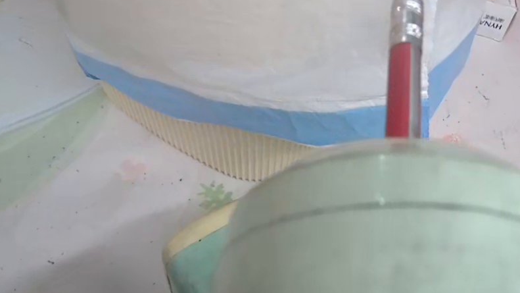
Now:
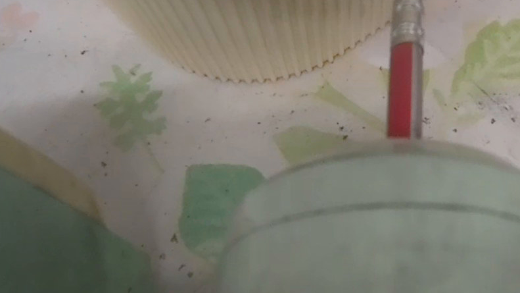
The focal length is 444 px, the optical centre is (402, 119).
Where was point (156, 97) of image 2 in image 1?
[230, 195]
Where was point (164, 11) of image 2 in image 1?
[251, 153]
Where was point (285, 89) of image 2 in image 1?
hidden
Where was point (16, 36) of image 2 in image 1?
[137, 177]
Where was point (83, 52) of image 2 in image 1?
[181, 179]
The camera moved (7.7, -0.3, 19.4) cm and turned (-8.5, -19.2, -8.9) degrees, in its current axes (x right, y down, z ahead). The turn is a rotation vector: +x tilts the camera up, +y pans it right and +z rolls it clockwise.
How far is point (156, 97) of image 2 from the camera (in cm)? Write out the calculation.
In image 1: (230, 195)
Lens distortion: small, but non-square pixels can throw off triangulation
Depth ~ 16.5 cm
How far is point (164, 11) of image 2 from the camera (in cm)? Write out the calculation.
In image 1: (251, 153)
Lens distortion: small, but non-square pixels can throw off triangulation
Depth ~ 13.7 cm
